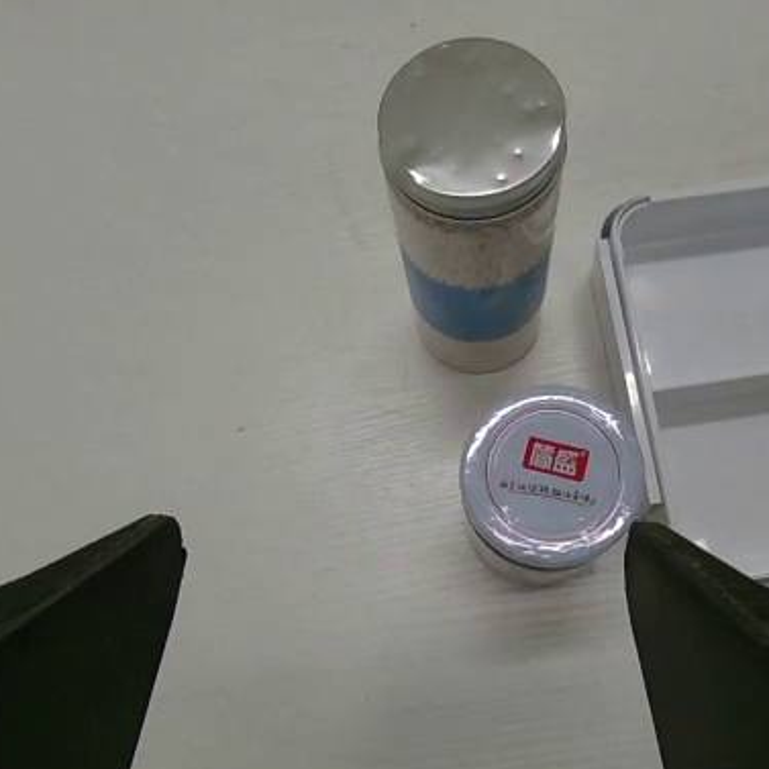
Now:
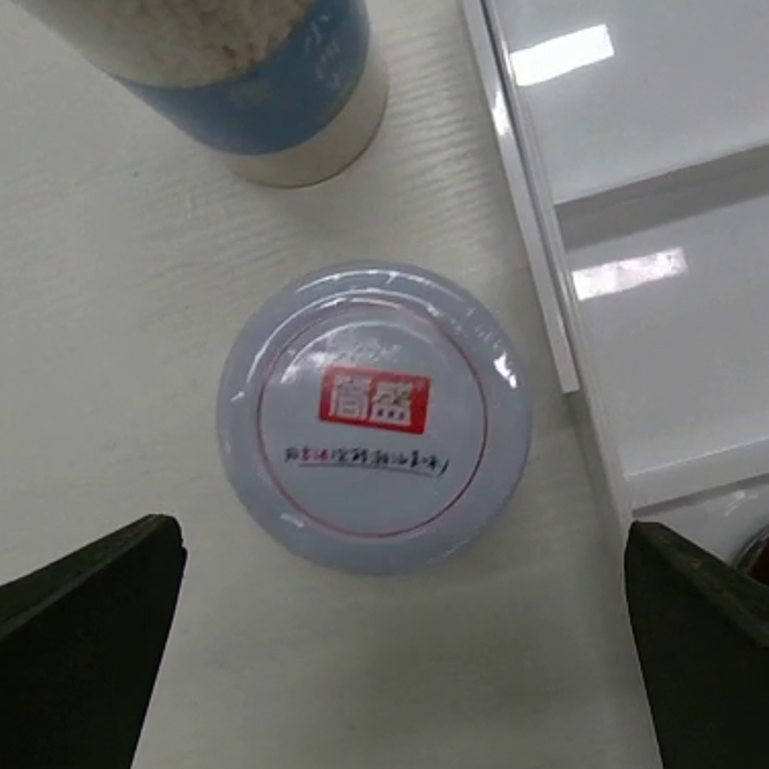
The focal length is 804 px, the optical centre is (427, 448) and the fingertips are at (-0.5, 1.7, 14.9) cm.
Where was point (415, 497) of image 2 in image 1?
[572, 519]
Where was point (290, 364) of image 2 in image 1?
[508, 434]
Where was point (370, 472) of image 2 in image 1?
[548, 499]
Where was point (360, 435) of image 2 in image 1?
[545, 478]
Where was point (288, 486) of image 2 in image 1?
[499, 502]
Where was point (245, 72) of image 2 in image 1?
[487, 289]
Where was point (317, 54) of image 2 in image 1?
[526, 290]
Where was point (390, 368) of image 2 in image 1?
[566, 442]
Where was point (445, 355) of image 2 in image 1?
[599, 439]
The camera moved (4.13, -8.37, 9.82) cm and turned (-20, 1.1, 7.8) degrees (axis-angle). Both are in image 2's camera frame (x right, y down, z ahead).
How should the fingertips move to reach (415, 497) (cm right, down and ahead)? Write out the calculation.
Match in image 1: (572, 519)
Lens distortion: small
Corrected for the turn = (572, 519) rotated by (20, -1.1, -7.8) degrees = (550, 214)
Disparity in y = 214 - 497 = -283 px
Pixels from centre = 214 - 448 = -234 px
Depth = (focal length × move down - pixels from centre × move ahead) / disparity = (804 × (-8.37) - (-234) × 9.82) / (-283) = (-6729.48 - (-2297.88)) / (-283) = -4431.6 / (-283) = 15.7 cm
Right of the camera = (x - centre x) × depth / focal length = (415 - 427) × 15.7 / 804 = -0.2 cm
Down from the camera = (y - centre y) × depth / focal length = (497 - 448) × 15.7 / 804 = 1.0 cm
Offset = (right, down, depth) - fingertips = (-0.2, 1.0, 15.7) - (-0.5, 1.7, 14.9) = (0.3, -0.7, 0.8) cm
Would closing now pinch that exact spot? maybe
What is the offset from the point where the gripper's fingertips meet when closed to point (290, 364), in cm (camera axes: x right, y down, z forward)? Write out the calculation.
Match in image 1: (508, 434)
Lens distortion: small
Corrected for the turn = (508, 434) rotated by (20, -1.1, -7.8) degrees = (475, 130)
Disparity in y = 130 - 364 = -234 px
Pixels from centre = 130 - 448 = -318 px
Depth = (focal length × move down - pixels from centre × move ahead) / disparity = (804 × (-8.37) - (-318) × 9.82) / (-234) = (-6729.48 - (-3122.76)) / (-234) = -3606.72 / (-234) = 15.4 cm
Right of the camera = (x - centre x) × depth / focal length = (290 - 427) × 15.4 / 804 = -2.6 cm
Down from the camera = (y - centre y) × depth / focal length = (364 - 448) × 15.4 / 804 = -1.6 cm
Offset = (right, down, depth) - fingertips = (-2.6, -1.6, 15.4) - (-0.5, 1.7, 14.9) = (-2.1, -3.3, 0.5) cm
Would closing now pinch that exact spot? no
